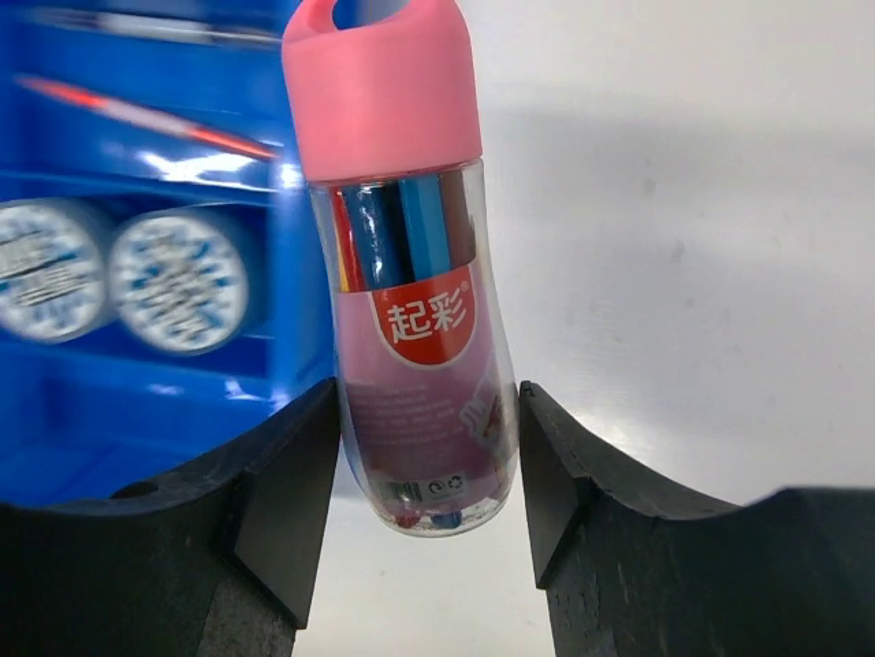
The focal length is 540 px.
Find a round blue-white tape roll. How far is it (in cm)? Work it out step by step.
Location: (52, 238)
Endpoints: (56, 199), (56, 342)
Size in pixels = 342 − 199 = 143 px
Physical size ≈ 6.4 cm
Distance = focal length × physical size ÷ size in pixels = 540 × 6.4 ÷ 143 = 24.2 cm
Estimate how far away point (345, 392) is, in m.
0.14
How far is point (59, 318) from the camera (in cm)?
23.7
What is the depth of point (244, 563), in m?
0.08
